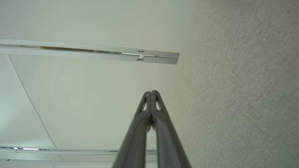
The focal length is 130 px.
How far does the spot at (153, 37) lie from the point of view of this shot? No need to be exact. Roughly 67cm.
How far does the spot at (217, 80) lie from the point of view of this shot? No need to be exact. Roughly 21cm.
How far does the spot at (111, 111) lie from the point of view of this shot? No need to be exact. Roughly 97cm.
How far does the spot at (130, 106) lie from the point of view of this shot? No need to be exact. Roughly 95cm.
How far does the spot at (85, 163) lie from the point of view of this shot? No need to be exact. Roughly 133cm.
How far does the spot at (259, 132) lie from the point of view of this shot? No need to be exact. Roughly 14cm.
